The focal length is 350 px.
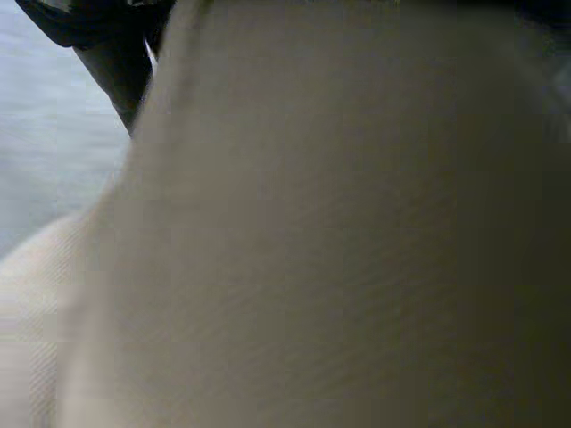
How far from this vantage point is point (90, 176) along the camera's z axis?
1.999 feet

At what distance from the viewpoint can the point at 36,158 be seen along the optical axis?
0.575 meters

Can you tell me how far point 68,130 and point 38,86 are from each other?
0.095m

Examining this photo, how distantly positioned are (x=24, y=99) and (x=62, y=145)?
0.332 feet

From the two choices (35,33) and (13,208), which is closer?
(13,208)

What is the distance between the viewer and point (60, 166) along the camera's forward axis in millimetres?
590

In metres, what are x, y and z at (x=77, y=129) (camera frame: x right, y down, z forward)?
(-0.378, -0.158, 0.627)

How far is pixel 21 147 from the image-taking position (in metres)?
0.570

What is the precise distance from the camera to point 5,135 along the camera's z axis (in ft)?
1.851

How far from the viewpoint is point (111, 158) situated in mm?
639

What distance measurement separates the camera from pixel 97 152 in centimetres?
63.0

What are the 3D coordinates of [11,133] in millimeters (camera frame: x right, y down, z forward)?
(-452, -138, 570)

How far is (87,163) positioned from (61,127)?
0.081m

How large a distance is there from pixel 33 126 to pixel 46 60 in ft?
0.484

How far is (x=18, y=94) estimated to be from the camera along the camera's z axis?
1.959ft
